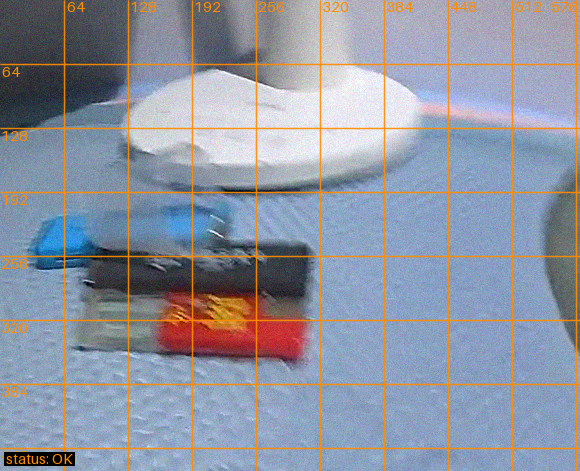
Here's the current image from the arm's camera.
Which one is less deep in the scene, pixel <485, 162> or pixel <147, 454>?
pixel <147, 454>
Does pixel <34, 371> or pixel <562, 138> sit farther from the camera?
pixel <562, 138>
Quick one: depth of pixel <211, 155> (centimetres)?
26
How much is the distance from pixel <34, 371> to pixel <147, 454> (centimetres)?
6
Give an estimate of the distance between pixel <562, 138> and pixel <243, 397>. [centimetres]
25
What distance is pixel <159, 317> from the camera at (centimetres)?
18
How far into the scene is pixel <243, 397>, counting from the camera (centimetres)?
16
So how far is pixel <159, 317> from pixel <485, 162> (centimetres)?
18
